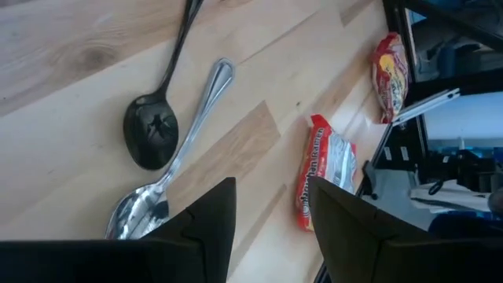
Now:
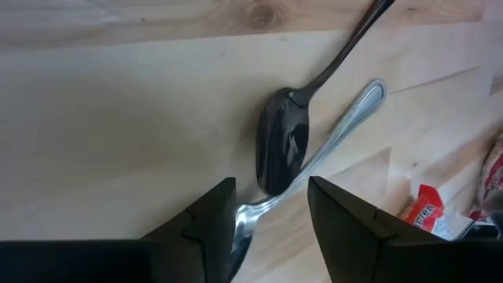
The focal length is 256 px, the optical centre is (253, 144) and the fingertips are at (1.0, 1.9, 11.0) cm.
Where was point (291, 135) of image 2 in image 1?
[152, 124]
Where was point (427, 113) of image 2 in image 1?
[286, 63]
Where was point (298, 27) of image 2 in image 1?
[128, 53]
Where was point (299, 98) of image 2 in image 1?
[150, 99]
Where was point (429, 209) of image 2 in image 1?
[320, 131]
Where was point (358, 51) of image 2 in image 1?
[192, 46]
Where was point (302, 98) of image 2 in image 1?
[153, 98]
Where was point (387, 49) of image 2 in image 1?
[218, 34]
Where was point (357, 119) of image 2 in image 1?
[216, 94]
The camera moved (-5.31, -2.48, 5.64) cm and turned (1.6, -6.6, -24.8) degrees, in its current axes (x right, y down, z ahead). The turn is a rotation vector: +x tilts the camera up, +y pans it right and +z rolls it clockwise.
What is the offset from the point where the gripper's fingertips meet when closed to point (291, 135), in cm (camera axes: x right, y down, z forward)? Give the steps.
Same point in image 1: (152, 124)
Lens distortion: small
With the camera's turn undone = (152, 124) rotated by (-1.6, 6.6, 24.8) degrees = (199, 99)
Parallax in x = 199 − 291 = -92 px
Pixels from centre = 199 − 253 = -54 px
Depth = (focal length × move right − pixels from centre × move ahead) / parallax = (256 × (-5.31) − (-54) × 5.64) / (-92) = (-1359.36 − (-304.56)) / (-92) = -1054.8 / (-92) = 11.5 cm
Right of the camera = (x − centre x) × depth / focal length = (291 − 253) × 11.5 / 256 = 1.7 cm
Down from the camera = (y − centre y) × depth / focal length = (135 − 144) × 11.5 / 256 = -0.4 cm
From the fingertips = (right, down, depth) − fingertips = (1.7, -0.4, 11.5) − (1.0, 1.9, 11.0) = (0.7, -2.3, 0.5) cm
Would the fingertips close on that exact spot? no
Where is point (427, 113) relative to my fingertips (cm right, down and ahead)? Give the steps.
Same point in image 1: (286, 63)
Lens distortion: small
With the camera's turn undone = (286, 63) rotated by (-1.6, 6.6, 24.8) degrees = (346, 96)
Parallax in x = 346 − 427 = -81 px
Pixels from centre = 346 − 253 = 93 px
Depth = (focal length × move right − pixels from centre × move ahead) / parallax = (256 × (-5.31) − 93 × 5.64) / (-81) = (-1359.36 − 524.52) / (-81) = -1883.88 / (-81) = 23.3 cm
Right of the camera ≈ 16.2 cm
Down from the camera ≈ -2.8 cm
From the fingertips = (right, down, depth) − fingertips = (16.2, -2.8, 23.3) − (1.0, 1.9, 11.0) = (15.2, -4.7, 12.3) cm
Would the fingertips close on that exact spot? no
